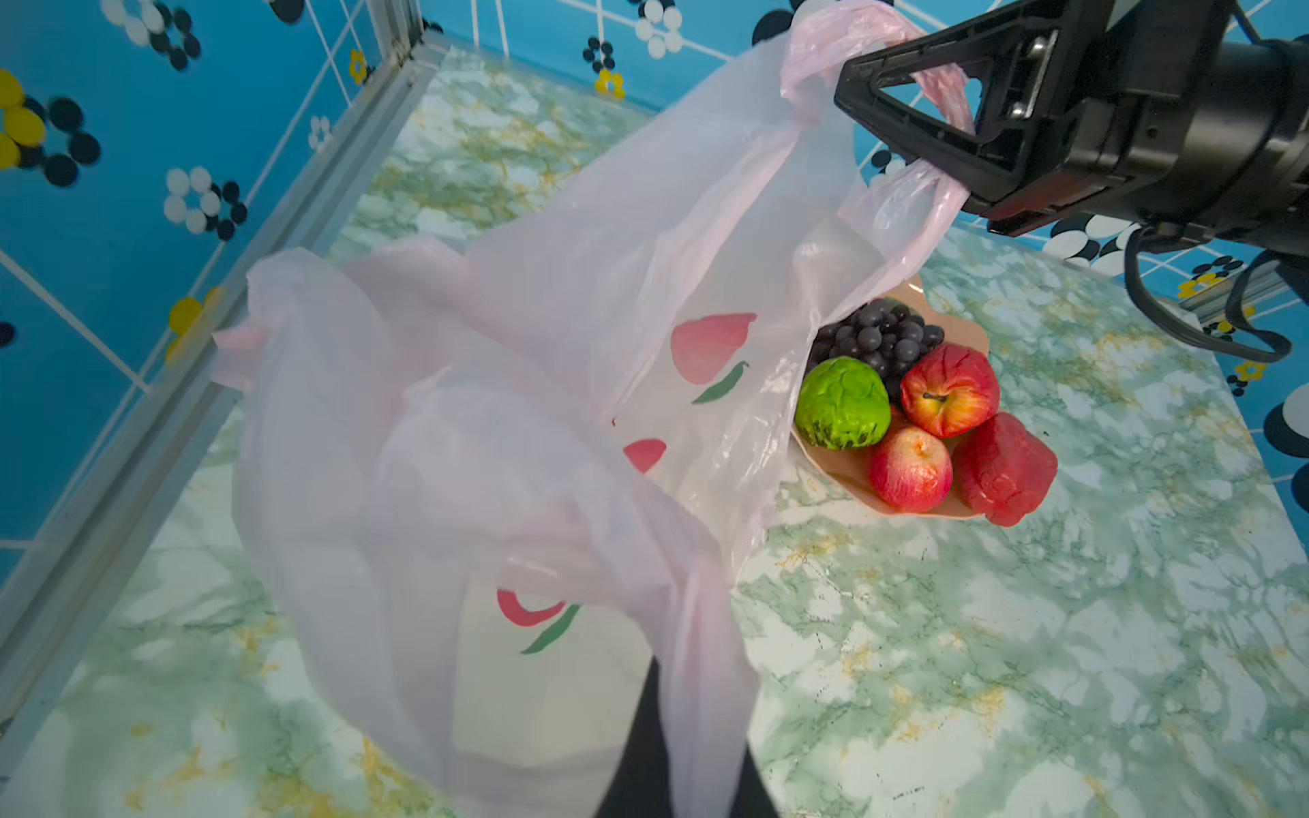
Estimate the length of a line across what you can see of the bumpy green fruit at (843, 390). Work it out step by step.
Actual size ~ 6.9 cm
Opposite edges: (843, 356), (843, 450)
Size in pixels = 450 - 356 = 94 px
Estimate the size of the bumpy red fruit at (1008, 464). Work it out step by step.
Actual size ~ 7.2 cm
Opposite edges: (969, 506), (1034, 437)
Size in pixels = sqrt((1034 - 969)**2 + (506 - 437)**2) = 95 px
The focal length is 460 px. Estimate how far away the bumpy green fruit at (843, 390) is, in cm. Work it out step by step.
Depth = focal length * actual size / size in pixels = 460 * 6.9 / 94 = 33.8 cm
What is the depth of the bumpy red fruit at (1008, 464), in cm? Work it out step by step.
Depth = focal length * actual size / size in pixels = 460 * 7.2 / 95 = 34.9 cm
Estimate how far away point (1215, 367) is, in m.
0.657
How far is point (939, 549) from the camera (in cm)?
41.8
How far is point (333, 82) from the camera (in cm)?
46.3
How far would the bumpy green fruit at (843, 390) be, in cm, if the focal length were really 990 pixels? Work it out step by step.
Depth = focal length * actual size / size in pixels = 990 * 6.9 / 94 = 72.7 cm
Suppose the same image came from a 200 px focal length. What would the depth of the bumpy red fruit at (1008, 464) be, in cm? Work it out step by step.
Depth = focal length * actual size / size in pixels = 200 * 7.2 / 95 = 15.2 cm
